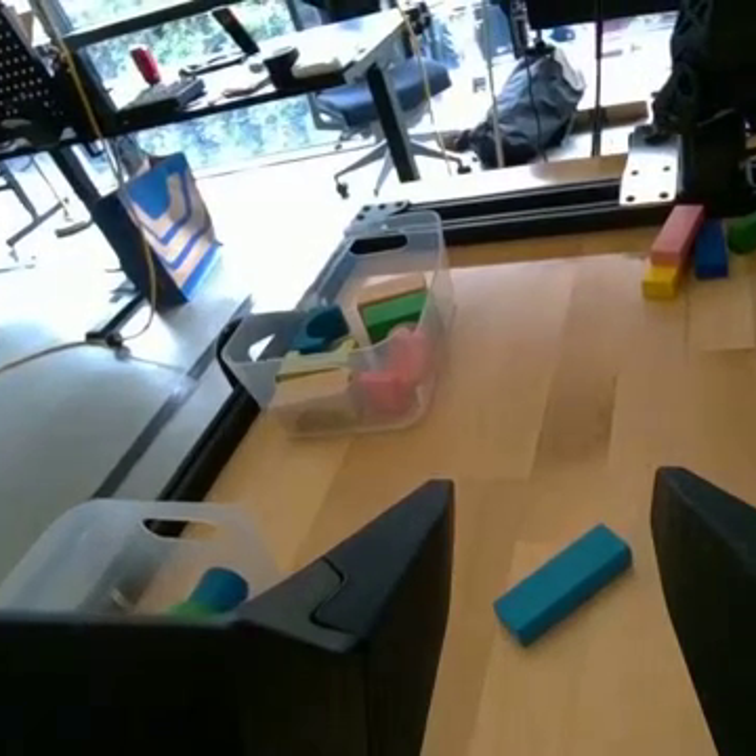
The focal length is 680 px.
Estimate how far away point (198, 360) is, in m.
2.411
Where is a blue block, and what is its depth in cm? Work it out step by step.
Pixel: (547, 597)
Opposite edges: (507, 626), (621, 540)
Apparent span = √((621 - 507)² + (626 - 540)²) = 143 px
True span ≈ 7.6 cm
Depth = focal length · true span / apparent span = 680 · 7.6 / 143 = 36.1 cm
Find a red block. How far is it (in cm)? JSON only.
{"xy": [673, 248], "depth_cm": 54.1}
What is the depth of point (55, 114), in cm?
201.6
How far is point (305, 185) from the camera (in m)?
3.473
